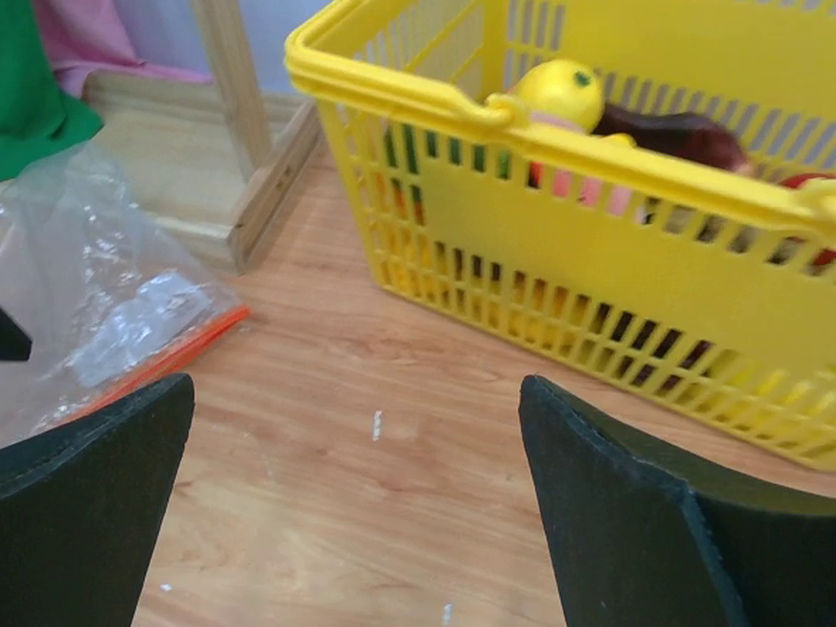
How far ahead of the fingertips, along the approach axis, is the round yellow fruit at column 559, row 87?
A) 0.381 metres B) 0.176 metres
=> A
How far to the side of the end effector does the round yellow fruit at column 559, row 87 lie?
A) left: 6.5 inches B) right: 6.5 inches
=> B
